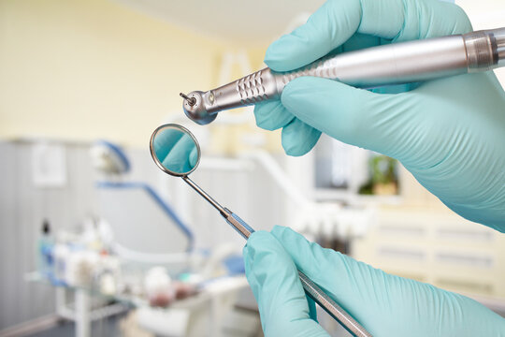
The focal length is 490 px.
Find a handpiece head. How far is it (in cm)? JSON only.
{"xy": [196, 108], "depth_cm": 21.3}
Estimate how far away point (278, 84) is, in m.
0.198
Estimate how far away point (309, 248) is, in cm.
21.1
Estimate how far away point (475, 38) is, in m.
0.159
